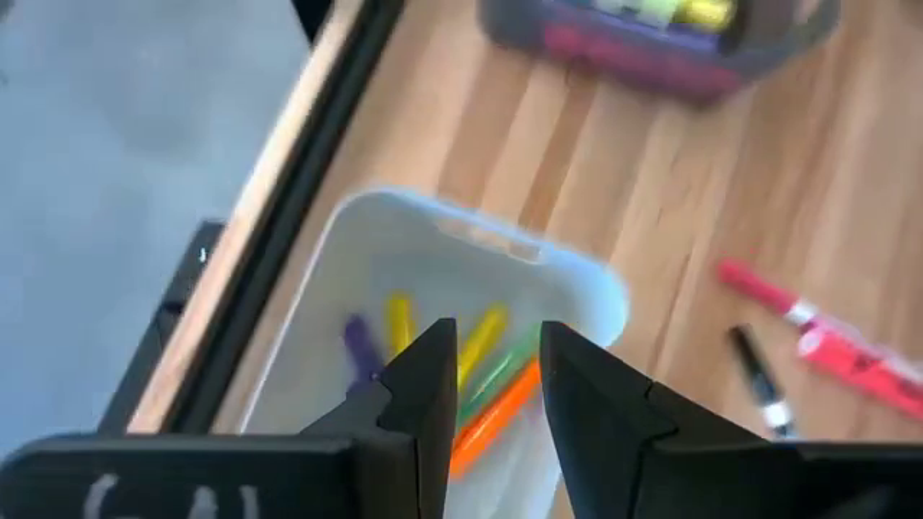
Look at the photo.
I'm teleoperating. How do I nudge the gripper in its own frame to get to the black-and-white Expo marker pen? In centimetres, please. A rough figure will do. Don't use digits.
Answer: right by seventeen centimetres, then down by eleven centimetres, then forward by thirteen centimetres
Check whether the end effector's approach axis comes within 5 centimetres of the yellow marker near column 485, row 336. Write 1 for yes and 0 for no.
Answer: 0
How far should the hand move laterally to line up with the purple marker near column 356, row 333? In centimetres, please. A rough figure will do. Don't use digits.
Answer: left by seven centimetres
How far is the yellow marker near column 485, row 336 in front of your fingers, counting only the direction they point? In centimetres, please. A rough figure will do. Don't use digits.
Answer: fourteen centimetres
